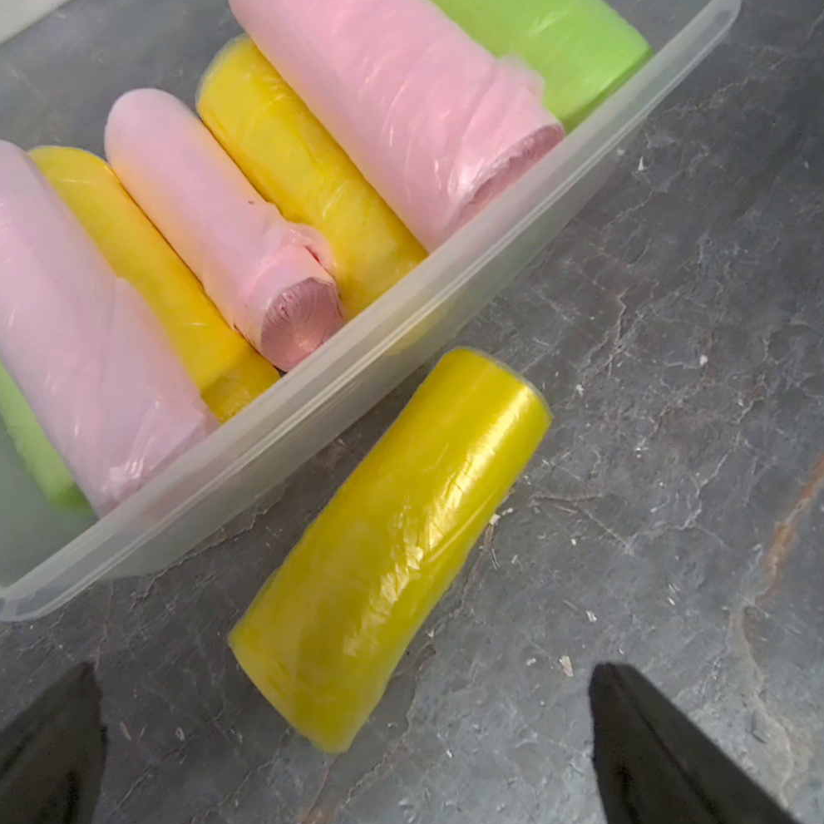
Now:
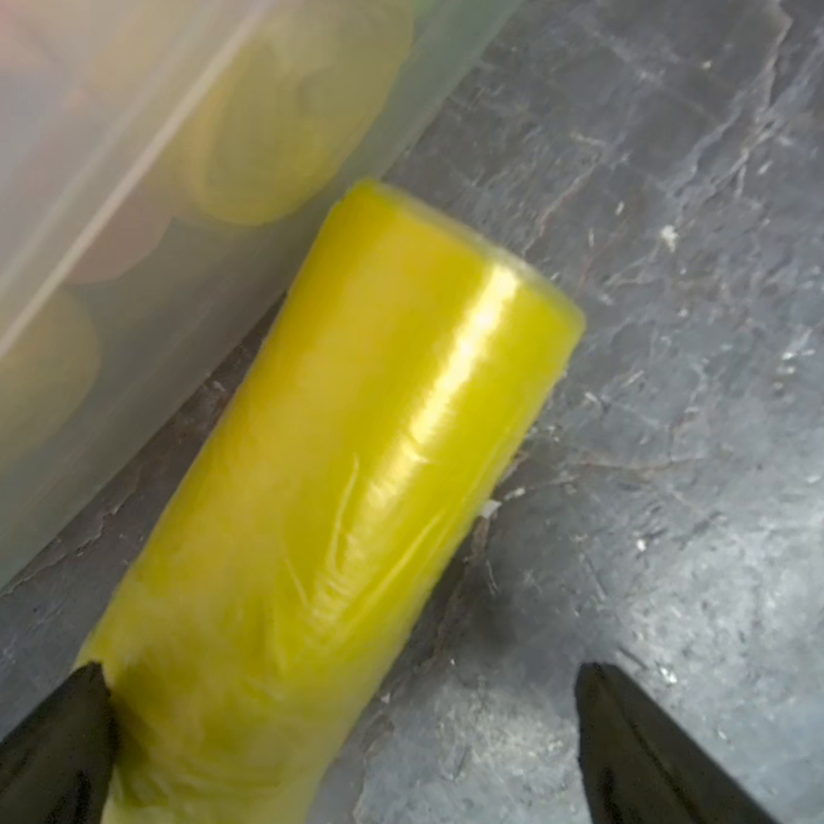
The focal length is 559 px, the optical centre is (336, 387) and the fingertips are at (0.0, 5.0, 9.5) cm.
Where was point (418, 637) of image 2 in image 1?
[453, 593]
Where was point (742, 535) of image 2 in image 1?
[623, 537]
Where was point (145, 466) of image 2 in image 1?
[290, 484]
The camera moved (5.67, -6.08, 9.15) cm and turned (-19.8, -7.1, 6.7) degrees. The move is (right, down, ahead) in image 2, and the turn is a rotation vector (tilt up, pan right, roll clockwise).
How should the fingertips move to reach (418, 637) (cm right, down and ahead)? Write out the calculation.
Match in image 1: (453, 593)
Lens distortion: small
Without the rotation = (453, 593) rotated by (19.8, 7.1, -6.7) degrees = (531, 376)
Parallax in y = 376 - 637 = -261 px
Pixels from centre = 376 - 387 = -11 px
Depth = (focal length * move down - pixels from centre * move ahead) / parallax = (559 * (-6.08) - (-11) * 9.15) / (-261) = (-3398.72 - (-100.65)) / (-261) = -3298.07 / (-261) = 12.6 cm
Right of the camera ≈ 1.8 cm
Down from the camera ≈ 5.3 cm
Offset = (right, down, depth) - fingertips = (1.8, 5.3, 12.6) - (0.0, 5.0, 9.5) = (1.8, 0.3, 3.1) cm
Between the fingers? no
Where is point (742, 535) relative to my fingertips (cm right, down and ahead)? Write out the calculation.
Match in image 1: (623, 537)
Lens distortion: small
Without the rotation = (623, 537) rotated by (19.8, 7.1, -6.7) degrees = (715, 304)
Parallax in y = 304 - 535 = -231 px
Pixels from centre = 304 - 387 = -83 px
Depth = (focal length * move down - pixels from centre * move ahead) / parallax = (559 * (-6.08) - (-83) * 9.15) / (-231) = (-3398.72 - (-759.45)) / (-231) = -2639.27 / (-231) = 11.4 cm
Right of the camera ≈ 8.3 cm
Down from the camera ≈ 2.8 cm
Offset = (right, down, depth) - fingertips = (8.3, 2.8, 11.4) - (0.0, 5.0, 9.5) = (8.3, -2.2, 1.9) cm
Between the fingers? no
